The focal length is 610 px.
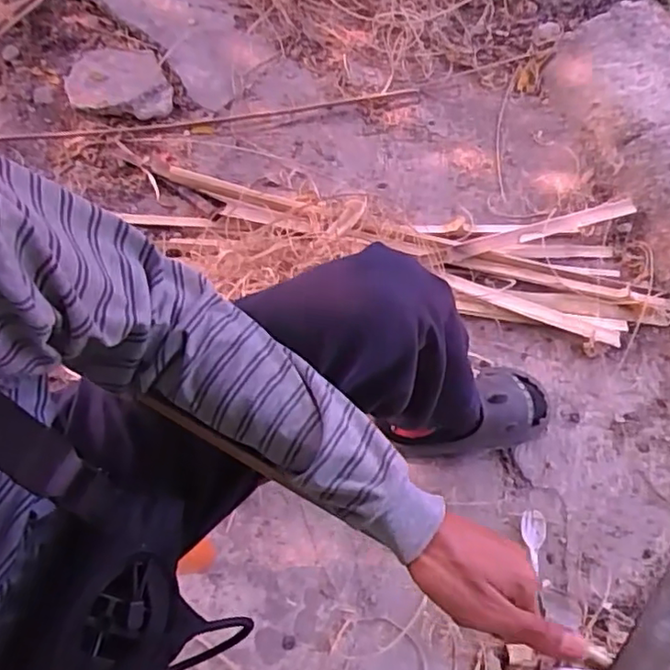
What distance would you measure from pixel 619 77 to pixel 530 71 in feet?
0.633

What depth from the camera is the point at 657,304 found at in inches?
41.85

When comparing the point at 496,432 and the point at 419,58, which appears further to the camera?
the point at 419,58

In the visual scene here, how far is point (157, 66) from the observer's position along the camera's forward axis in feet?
4.401

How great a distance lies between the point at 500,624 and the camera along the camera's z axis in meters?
0.408

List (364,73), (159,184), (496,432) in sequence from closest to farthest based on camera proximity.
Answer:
(496,432), (159,184), (364,73)

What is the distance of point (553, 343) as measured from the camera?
3.518 feet

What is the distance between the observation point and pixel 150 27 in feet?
4.520

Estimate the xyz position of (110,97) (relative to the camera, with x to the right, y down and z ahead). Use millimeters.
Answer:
(-469, -496, 1283)

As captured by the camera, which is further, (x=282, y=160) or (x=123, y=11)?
(x=123, y=11)

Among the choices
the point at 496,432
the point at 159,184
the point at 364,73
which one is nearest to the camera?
the point at 496,432

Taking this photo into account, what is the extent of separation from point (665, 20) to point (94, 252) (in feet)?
4.655

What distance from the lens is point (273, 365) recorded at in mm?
476

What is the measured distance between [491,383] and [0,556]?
0.716 m

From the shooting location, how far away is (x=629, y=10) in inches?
51.88

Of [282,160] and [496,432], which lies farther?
[282,160]

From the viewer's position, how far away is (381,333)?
1.599 feet

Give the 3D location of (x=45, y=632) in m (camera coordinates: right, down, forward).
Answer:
(-0.197, 0.203, 0.418)

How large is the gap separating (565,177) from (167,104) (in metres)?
0.850

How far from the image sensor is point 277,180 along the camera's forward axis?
1235mm

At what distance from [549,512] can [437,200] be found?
0.623 meters

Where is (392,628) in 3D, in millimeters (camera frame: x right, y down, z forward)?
(83, 425, 888)

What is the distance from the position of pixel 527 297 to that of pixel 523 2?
77.7cm
